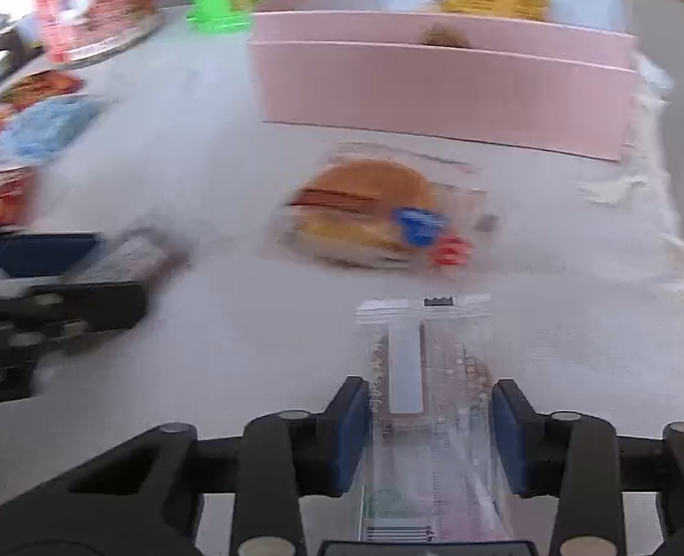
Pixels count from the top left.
**Report the depth value at the spot at 486,352.
A. 9.1 cm
B. 17.8 cm**
B

**camera to the spot at 301,78 distance pls
A. 28.0 cm
B. 87.1 cm
C. 153.5 cm
D. 49.4 cm**
A

**Along the viewing direction, how far away is the spot at 77,298?
A. 18.0 cm
B. 36.3 cm**
A

**From where the camera stands, is the spot at 598,201 or the spot at 8,58 closer?
A. the spot at 8,58
B. the spot at 598,201**
B

**How far away does the spot at 579,64 sit from the point where this was shot?
A. 21.6 cm
B. 43.9 cm
C. 10.6 cm
D. 89.3 cm**
A

**How far away does the spot at 439,482 sit from the point where this was shot?
A. 12.4 cm
B. 6.3 cm
C. 24.4 cm**
A

**Could you tell me how far apart the spot at 579,64 and the spot at 77,298 really are?
A. 4.8 cm
B. 22.9 cm
C. 8.1 cm
D. 13.6 cm**
B

